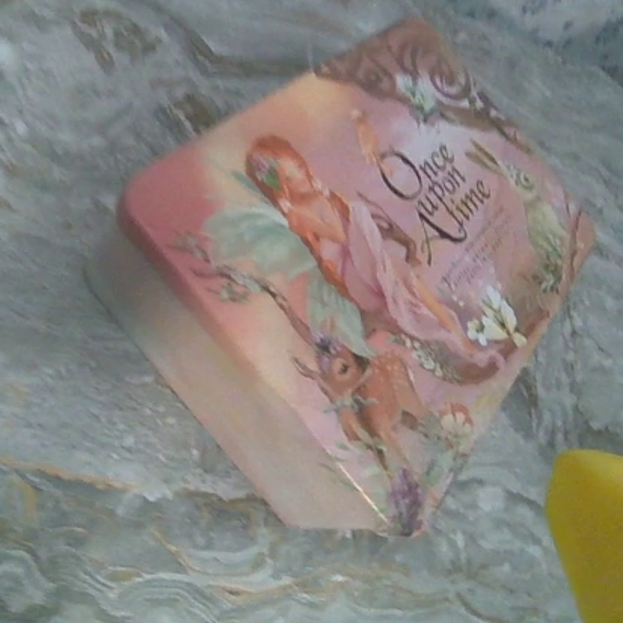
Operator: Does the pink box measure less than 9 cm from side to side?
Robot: Nope.
